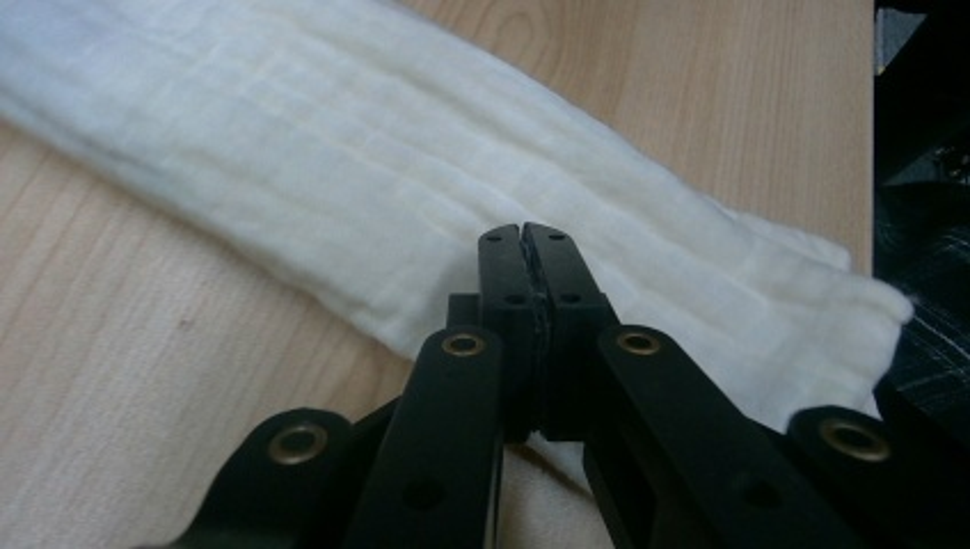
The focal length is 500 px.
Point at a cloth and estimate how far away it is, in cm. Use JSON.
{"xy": [337, 138], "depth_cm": 10.1}
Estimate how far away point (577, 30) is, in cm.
14.6
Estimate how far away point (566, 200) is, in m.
0.107
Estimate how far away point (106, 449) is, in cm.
9.3
